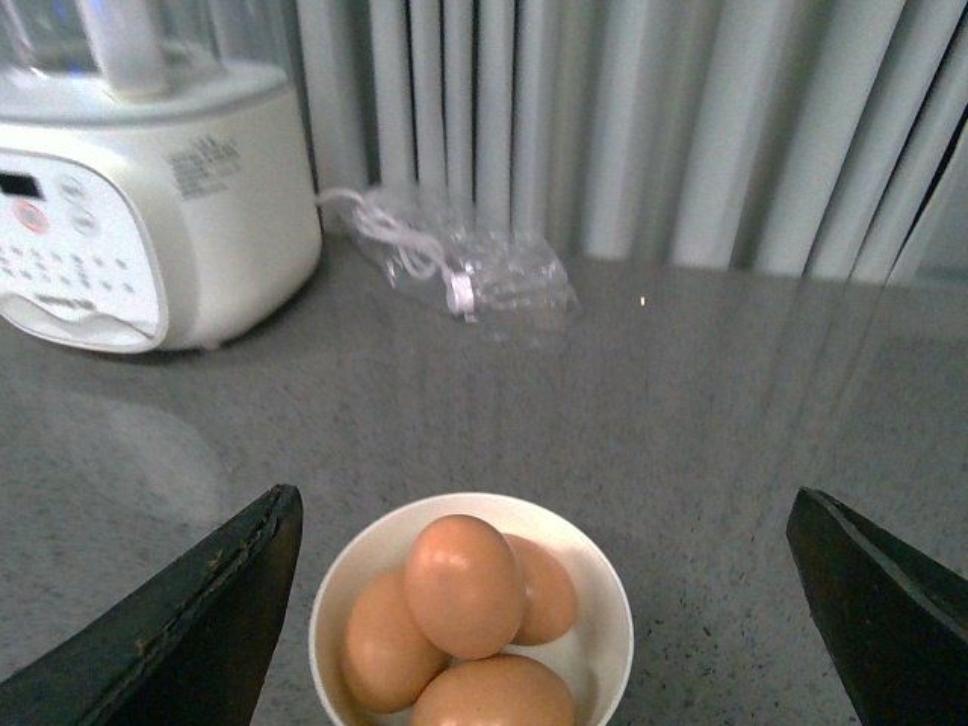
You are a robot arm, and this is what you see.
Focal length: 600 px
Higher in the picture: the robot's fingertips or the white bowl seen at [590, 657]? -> In the picture, the robot's fingertips appear higher than the white bowl seen at [590, 657].
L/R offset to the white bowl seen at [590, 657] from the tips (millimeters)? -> 33 mm to the right, more or less.
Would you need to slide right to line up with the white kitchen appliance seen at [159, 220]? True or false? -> false
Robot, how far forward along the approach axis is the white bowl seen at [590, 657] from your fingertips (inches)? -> That'd be 3 in.
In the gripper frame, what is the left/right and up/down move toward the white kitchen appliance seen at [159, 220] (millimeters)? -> It's 204 mm to the left and 31 mm down in the gripper's frame.
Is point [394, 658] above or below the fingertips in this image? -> Point [394, 658] appears below the fingertips in the image.
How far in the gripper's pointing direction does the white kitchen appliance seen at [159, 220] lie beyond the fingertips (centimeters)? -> 28 cm.
